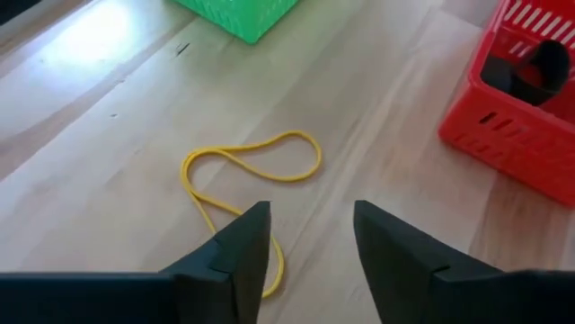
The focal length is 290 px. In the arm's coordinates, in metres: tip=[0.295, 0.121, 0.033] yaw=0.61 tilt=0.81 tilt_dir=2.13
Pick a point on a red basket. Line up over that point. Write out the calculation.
Red basket: pixel (517, 135)
Spot straight below the gripper: (305, 240)
Error right in the image ≈ 0.096 m
Error up in the image ≈ 0.040 m
Image right, in the arm's axes = (cos(yaw), sin(yaw)) = (cos(0.61), sin(0.61)) = (0.820, 0.573)
Image up, in the arm's axes = (-sin(yaw), cos(yaw)) = (-0.573, 0.820)
Move = error right * image right + error up * image up = 0.096 * (0.820, 0.573) + 0.040 * (-0.573, 0.820) = (0.056, 0.088) m
New position = tip + move = (0.295, 0.121) + (0.056, 0.088) = (0.351, 0.209) m
Length of the move = sqrt(0.056^2 + 0.088^2) = 0.104 m
Lined up already (within 0.02 m)? 0.104 >= 0.02, so no
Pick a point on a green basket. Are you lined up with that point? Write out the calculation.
Green basket: pixel (246, 17)
Spot straight below the gripper: (305, 240)
Error right in the image ≈ -0.035 m
Error up in the image ≈ 0.121 m
Image right, in the arm's axes = (cos(yaw), sin(yaw)) = (cos(0.61), sin(0.61)) = (0.820, 0.573)
Image up, in the arm's axes = (-sin(yaw), cos(yaw)) = (-0.573, 0.820)
Move = error right * image right + error up * image up = -0.035 * (0.820, 0.573) + 0.121 * (-0.573, 0.820) = (-0.098, 0.079) m
New position = tip + move = (0.295, 0.121) + (-0.098, 0.079) = (0.197, 0.200) m
Length of the move = sqrt((-0.098)^2 + 0.079^2) = 0.126 m
Lined up (within 0.02 m)? 0.126 >= 0.02, so no
